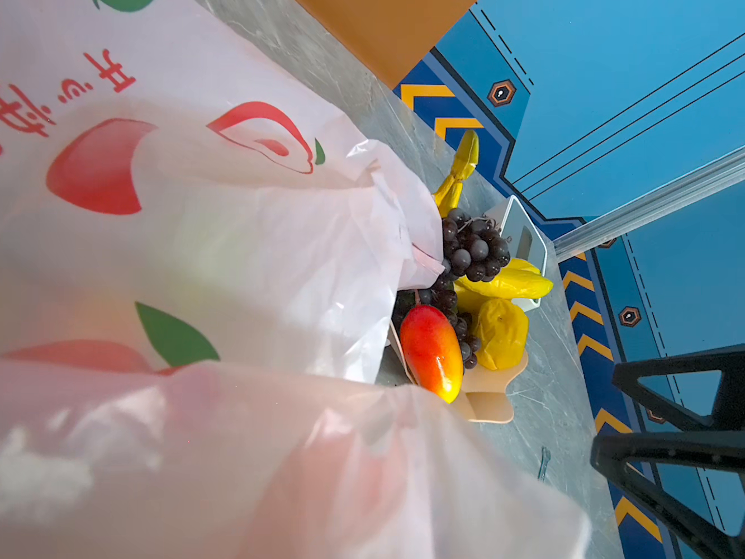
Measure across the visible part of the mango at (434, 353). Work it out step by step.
True size ≈ 4.7 cm
Opposite edges: (406, 362), (459, 346)
Apparent size = √((459 - 406)² + (362 - 346)²) = 55 px
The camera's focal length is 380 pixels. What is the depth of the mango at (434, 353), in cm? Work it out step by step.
Depth = focal length · true size / apparent size = 380 · 4.7 / 55 = 32.5 cm
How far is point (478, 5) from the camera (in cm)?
51.4
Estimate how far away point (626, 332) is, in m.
0.840
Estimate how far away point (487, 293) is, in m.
0.436
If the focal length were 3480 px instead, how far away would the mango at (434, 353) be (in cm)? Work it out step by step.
Depth = focal length · true size / apparent size = 3480 · 4.7 / 55 = 297.4 cm
